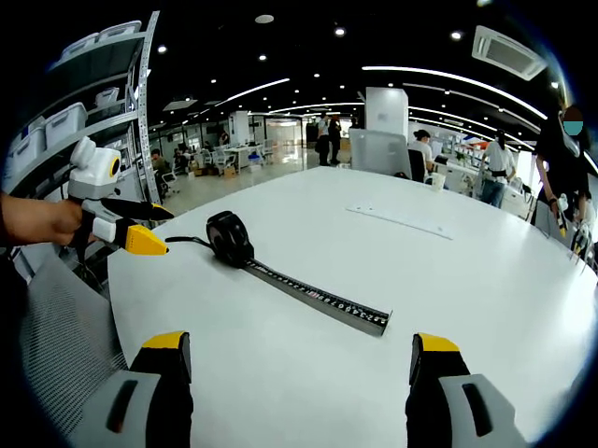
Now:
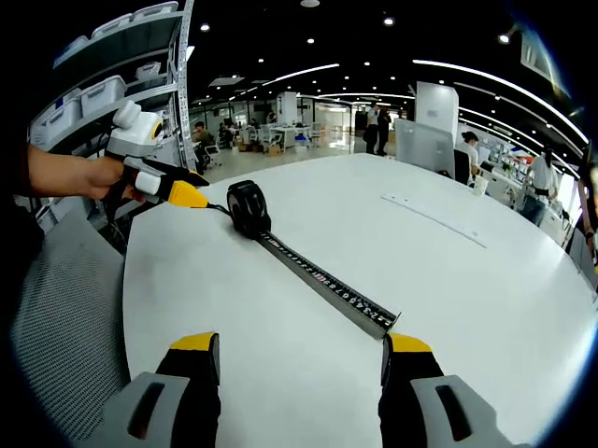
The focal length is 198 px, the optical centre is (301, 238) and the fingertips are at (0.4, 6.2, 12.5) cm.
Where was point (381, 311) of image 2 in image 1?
[375, 313]
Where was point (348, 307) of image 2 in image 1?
[346, 315]
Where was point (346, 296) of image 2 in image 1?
[341, 306]
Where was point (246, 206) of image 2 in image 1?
[229, 237]
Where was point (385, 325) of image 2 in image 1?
[381, 323]
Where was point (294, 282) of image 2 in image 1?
[289, 302]
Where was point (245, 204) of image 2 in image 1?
[228, 236]
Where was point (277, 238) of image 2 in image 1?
[263, 264]
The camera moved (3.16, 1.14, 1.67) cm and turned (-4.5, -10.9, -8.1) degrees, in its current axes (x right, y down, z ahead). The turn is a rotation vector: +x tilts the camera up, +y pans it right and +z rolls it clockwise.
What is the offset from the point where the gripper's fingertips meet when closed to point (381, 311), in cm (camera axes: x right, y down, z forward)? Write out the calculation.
In image 1: (375, 313)
Lens distortion: significant, but it mostly cancels in the depth
With the camera's turn undone = (375, 313) rotated by (4.5, 10.9, 8.1) degrees = (407, 314)
Disparity in x = 407 − 381 = 26 px
Pixels from centre = 407 − 301 = 106 px
Depth = (focal length × move right − pixels from centre × move ahead) ÷ disparity = (198 × 3.16 − 106 × 1.67) ÷ 26 = (625.68 − 177.02) ÷ 26 = 448.66 ÷ 26 = 17.3 cm
Right of the camera ≈ 7.9 cm
Down from the camera ≈ 7.2 cm
Offset = (right, down, depth) − fingertips = (7.9, 7.2, 17.3) − (0.4, 6.2, 12.5) = (7.5, 1.0, 4.8) cm
Between the fingers? no
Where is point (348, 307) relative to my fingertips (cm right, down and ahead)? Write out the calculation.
In image 1: (346, 315)
Lens distortion: small
With the camera's turn undone = (346, 315) rotated by (4.5, 10.9, 8.1) degrees = (375, 310)
Disparity in x = 375 − 348 = 27 px
Pixels from centre = 375 − 301 = 74 px
Depth = (focal length × move right − pixels from centre × move ahead) ÷ disparity = (198 × 3.16 − 74 × 1.67) ÷ 27 = (625.68 − 123.58) ÷ 27 = 502.1 ÷ 27 = 18.6 cm
Right of the camera ≈ 4.8 cm
Down from the camera ≈ 7.0 cm
Offset = (right, down, depth) − fingertips = (4.8, 7.0, 18.6) − (0.4, 6.2, 12.5) = (4.4, 0.8, 6.1) cm
Between the fingers? no
